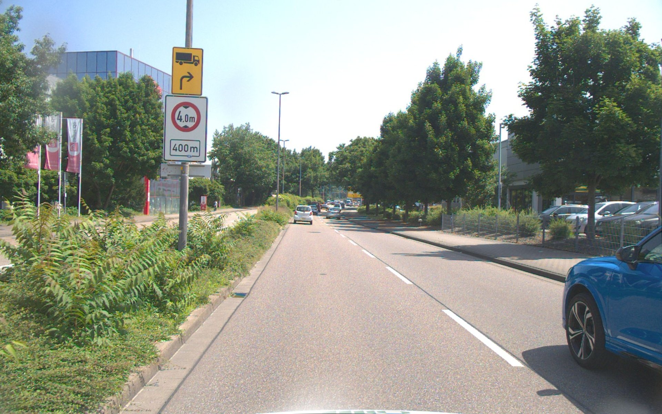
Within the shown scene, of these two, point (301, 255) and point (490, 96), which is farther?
point (490, 96)

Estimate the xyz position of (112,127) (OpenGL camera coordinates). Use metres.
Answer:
(-18.63, 6.06, -46.34)

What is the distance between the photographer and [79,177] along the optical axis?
45110 mm

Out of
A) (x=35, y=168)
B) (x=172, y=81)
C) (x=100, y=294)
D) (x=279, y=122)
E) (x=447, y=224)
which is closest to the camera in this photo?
(x=100, y=294)

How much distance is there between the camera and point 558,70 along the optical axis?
62.5 ft

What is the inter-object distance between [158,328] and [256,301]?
3.66 metres

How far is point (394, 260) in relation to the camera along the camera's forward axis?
16.4 m

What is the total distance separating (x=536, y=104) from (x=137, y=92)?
1477 inches

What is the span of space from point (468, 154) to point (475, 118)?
256 cm

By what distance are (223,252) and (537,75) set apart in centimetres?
1362

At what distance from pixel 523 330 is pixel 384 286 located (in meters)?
4.09

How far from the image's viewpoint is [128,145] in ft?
152

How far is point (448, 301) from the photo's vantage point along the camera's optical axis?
9126 millimetres

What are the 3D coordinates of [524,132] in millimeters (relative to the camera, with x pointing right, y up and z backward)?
(6803, 2434, -20141)

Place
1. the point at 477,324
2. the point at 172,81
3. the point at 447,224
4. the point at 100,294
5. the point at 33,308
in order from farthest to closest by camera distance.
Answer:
1. the point at 447,224
2. the point at 172,81
3. the point at 477,324
4. the point at 100,294
5. the point at 33,308

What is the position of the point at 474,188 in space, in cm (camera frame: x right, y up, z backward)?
(1002, 102, -4033)

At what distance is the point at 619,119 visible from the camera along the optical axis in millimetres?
16613

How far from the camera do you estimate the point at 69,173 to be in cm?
4528

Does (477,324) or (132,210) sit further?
(132,210)

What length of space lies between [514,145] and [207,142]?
43.2 ft

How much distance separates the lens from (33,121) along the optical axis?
29.7m

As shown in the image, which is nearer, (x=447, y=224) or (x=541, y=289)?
(x=541, y=289)

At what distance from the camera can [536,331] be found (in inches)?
279
